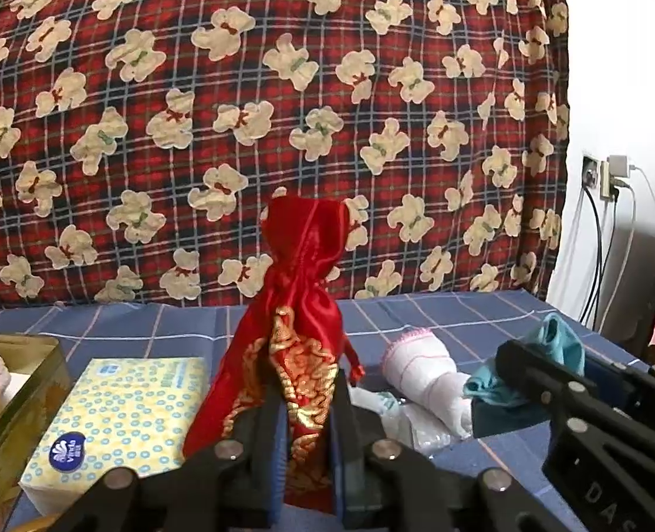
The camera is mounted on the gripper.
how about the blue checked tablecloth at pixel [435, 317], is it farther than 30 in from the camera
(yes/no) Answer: No
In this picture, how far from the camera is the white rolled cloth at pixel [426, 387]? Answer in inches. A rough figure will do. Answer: 10 in
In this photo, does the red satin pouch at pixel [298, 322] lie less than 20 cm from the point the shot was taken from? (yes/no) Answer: Yes
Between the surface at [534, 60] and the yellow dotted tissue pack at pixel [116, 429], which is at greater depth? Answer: The surface at [534, 60]
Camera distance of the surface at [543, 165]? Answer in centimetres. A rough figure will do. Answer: 54 cm
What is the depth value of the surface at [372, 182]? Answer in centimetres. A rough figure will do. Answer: 50 cm
